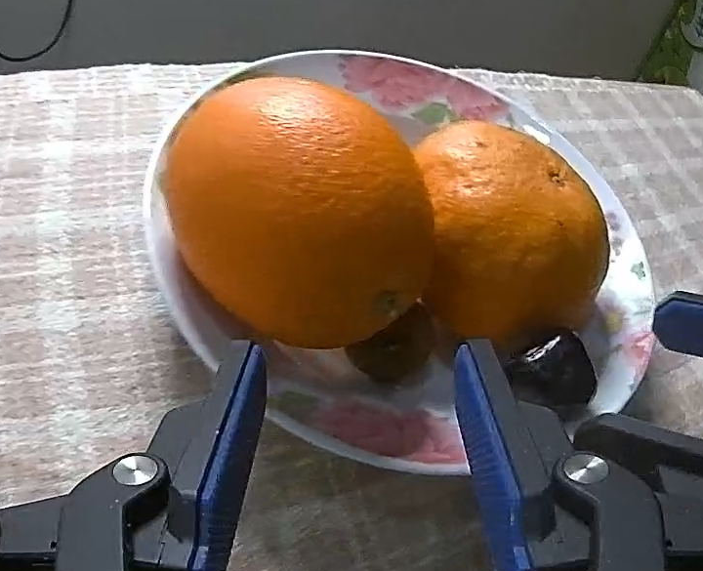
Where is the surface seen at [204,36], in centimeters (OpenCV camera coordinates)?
(-14.9, -24.6, 55.2)

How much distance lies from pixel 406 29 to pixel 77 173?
1.699ft

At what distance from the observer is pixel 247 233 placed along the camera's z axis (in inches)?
5.27

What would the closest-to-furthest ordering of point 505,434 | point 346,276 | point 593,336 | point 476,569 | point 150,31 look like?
point 505,434
point 346,276
point 476,569
point 593,336
point 150,31

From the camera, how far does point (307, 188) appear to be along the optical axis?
0.129 metres

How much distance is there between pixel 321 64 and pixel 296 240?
0.130 meters

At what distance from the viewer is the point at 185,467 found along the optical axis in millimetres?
85

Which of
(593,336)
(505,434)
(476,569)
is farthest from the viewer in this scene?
(593,336)

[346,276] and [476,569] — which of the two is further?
[476,569]

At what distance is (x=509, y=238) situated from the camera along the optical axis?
15.9 cm

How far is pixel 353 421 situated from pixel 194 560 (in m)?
0.081

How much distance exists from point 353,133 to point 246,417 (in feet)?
0.227

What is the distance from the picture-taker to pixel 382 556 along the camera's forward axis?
0.518 ft

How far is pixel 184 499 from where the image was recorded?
0.259 feet

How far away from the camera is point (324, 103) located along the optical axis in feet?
0.453

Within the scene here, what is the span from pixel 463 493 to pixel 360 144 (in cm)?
10.9

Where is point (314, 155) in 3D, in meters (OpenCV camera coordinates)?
(-0.008, -0.029, 0.130)

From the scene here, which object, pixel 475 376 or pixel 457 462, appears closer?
pixel 475 376

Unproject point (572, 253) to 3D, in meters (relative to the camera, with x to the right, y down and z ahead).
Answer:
(0.063, -0.008, 0.163)

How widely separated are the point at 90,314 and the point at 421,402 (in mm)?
105

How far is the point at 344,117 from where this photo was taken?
0.137m

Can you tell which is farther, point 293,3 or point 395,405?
point 293,3

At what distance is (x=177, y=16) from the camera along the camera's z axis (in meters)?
0.522
